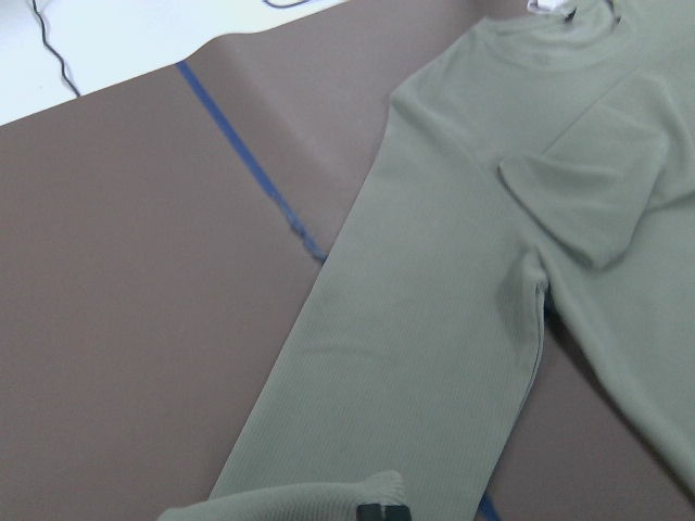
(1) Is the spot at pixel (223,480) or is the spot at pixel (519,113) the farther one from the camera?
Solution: spot at pixel (519,113)
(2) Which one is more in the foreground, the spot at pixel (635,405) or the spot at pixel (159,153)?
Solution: spot at pixel (635,405)
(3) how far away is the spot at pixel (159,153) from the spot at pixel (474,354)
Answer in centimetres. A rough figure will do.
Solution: 31
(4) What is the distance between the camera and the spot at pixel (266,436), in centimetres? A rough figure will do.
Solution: 32
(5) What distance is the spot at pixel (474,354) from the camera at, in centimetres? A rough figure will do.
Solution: 36
